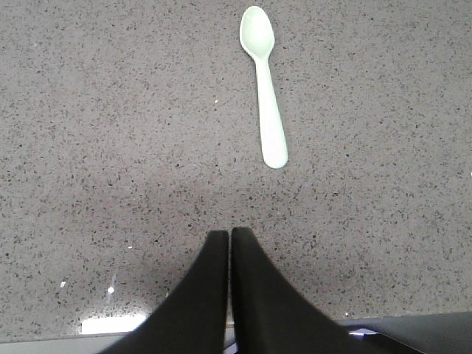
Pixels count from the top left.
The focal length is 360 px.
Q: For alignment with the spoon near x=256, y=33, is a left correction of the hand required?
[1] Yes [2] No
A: [2] No
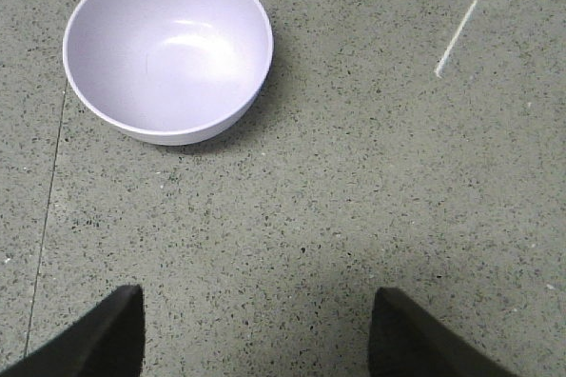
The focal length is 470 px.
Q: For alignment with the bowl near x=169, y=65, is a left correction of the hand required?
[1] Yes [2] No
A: [1] Yes
